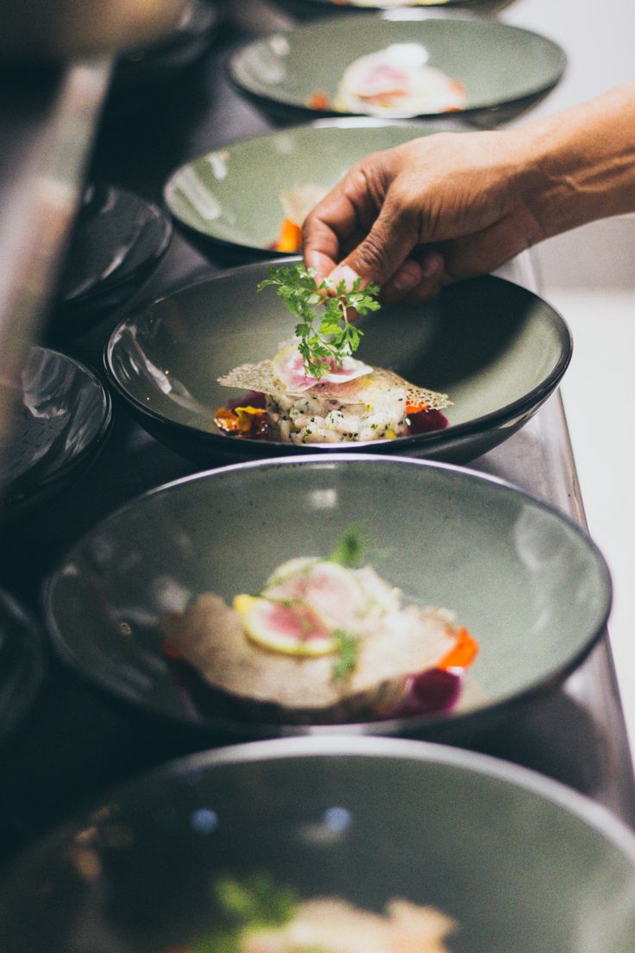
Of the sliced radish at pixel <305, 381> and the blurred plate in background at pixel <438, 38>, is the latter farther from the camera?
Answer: yes
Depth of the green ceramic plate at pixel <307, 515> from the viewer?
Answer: Looks like 667 mm.
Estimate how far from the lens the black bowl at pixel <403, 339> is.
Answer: Roughly 846 mm.
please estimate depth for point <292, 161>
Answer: It's about 1011 mm away.
